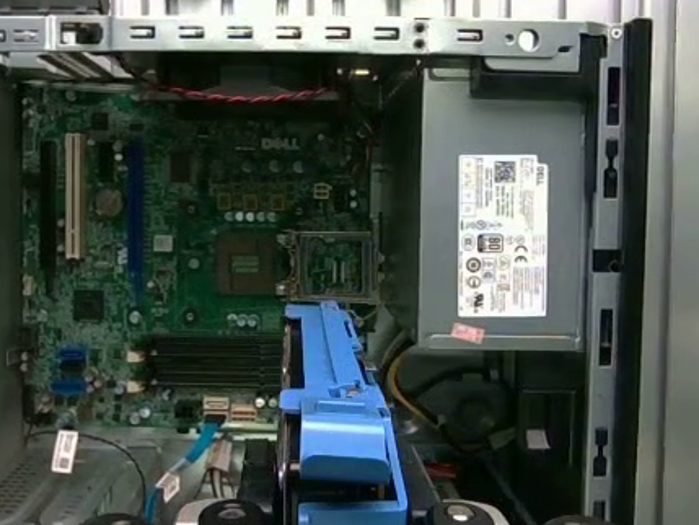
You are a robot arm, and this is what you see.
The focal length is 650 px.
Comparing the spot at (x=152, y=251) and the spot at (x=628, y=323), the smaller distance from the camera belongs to the spot at (x=628, y=323).
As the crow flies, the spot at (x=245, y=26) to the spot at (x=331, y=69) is 46 millimetres.
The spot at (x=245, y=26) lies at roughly 280 millimetres from the camera.
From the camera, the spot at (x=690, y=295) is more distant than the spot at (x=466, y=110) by 186 millimetres.
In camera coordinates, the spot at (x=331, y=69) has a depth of 301 millimetres.
